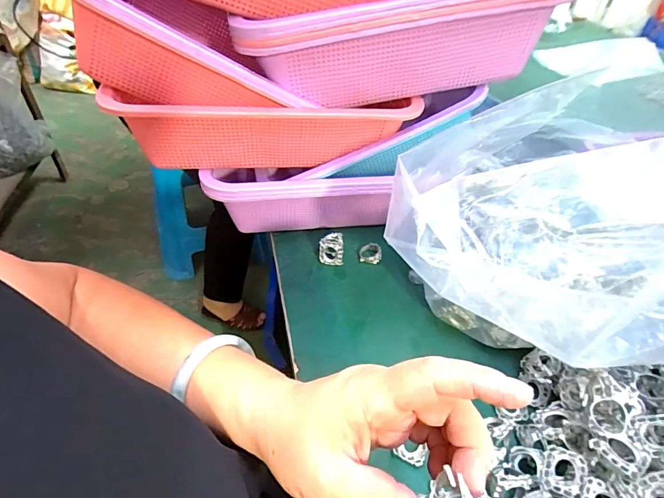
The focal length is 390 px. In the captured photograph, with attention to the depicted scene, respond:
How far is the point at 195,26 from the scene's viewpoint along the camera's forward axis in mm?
300

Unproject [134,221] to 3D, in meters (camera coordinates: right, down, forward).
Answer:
(-0.751, -0.103, 1.476)

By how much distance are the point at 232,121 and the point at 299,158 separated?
0.09 m

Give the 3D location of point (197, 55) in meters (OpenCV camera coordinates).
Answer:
(-0.103, -0.149, 0.298)

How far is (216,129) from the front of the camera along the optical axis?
0.35m

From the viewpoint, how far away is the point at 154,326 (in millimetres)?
268

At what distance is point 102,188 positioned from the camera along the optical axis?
161.3 cm

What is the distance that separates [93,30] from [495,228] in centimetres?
32.2

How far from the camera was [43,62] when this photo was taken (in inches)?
77.12

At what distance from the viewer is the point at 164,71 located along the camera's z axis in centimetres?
32.4

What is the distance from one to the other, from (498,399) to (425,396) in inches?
1.21

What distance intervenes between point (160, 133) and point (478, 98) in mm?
309

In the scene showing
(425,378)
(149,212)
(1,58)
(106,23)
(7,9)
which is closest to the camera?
(425,378)

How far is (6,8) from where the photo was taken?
1982 millimetres

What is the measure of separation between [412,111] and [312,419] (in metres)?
0.29

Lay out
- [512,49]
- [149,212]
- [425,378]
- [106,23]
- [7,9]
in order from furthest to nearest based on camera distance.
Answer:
[7,9] > [149,212] > [512,49] > [106,23] > [425,378]

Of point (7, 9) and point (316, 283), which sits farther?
point (7, 9)

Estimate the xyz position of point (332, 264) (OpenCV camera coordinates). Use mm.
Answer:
(1, 18, 436)

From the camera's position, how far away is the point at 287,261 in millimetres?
432

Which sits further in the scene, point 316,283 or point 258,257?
point 258,257

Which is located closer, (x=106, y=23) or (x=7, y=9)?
(x=106, y=23)

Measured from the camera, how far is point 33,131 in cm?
127.9

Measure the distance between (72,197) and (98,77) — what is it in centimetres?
151.0
